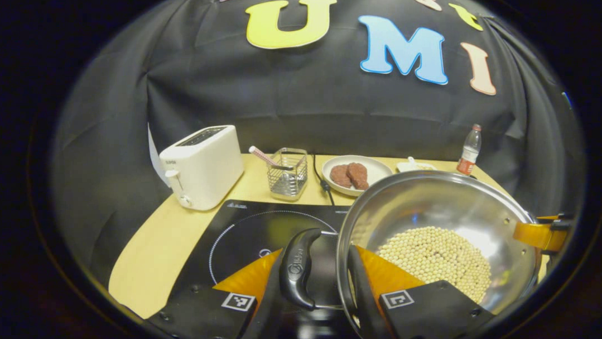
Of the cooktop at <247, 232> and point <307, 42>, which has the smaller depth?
The cooktop at <247, 232> is closest.

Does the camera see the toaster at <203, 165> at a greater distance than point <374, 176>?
no

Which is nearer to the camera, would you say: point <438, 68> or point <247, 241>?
The nearer one is point <247, 241>.

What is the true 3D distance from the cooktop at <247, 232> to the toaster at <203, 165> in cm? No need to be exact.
It's about 21 centimetres.

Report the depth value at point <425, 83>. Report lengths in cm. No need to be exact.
Depth: 48 centimetres.

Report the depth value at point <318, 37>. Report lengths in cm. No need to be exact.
Roughly 46 centimetres from the viewpoint.

